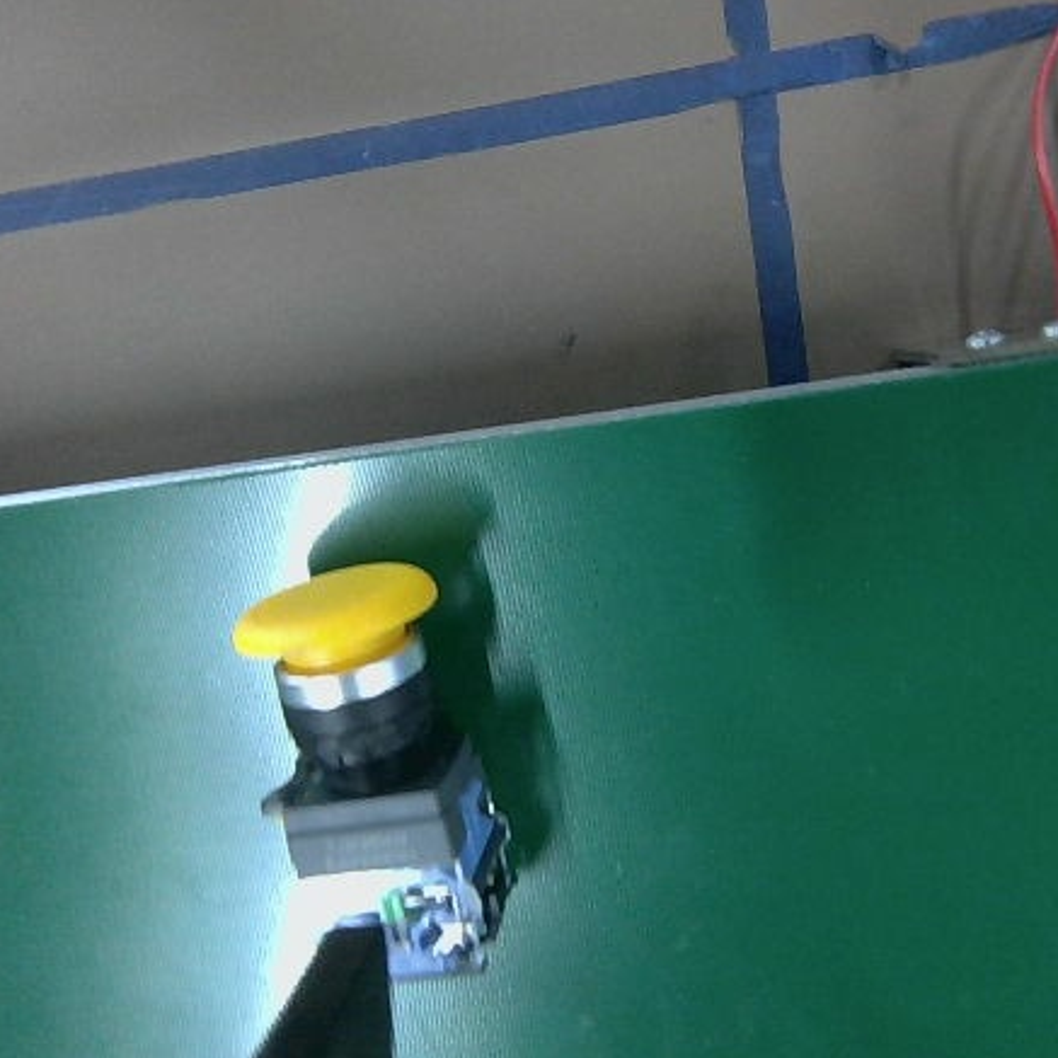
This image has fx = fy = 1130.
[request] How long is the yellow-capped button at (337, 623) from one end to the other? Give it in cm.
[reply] around 3.9 centimetres
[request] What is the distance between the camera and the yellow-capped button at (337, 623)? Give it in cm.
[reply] around 21.1 centimetres
